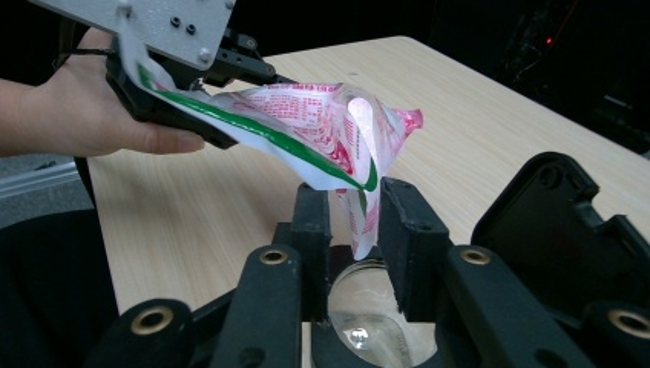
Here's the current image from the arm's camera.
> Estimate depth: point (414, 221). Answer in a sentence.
In this image, the depth of point (414, 221) is roughly 3.1 inches.
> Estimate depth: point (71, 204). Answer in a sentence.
In this image, the depth of point (71, 204) is roughly 44.5 inches.
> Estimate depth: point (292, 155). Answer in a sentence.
In this image, the depth of point (292, 155) is roughly 4.4 inches.
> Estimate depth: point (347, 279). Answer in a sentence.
In this image, the depth of point (347, 279) is roughly 7.9 inches.
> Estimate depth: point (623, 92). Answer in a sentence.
In this image, the depth of point (623, 92) is roughly 62.8 inches.
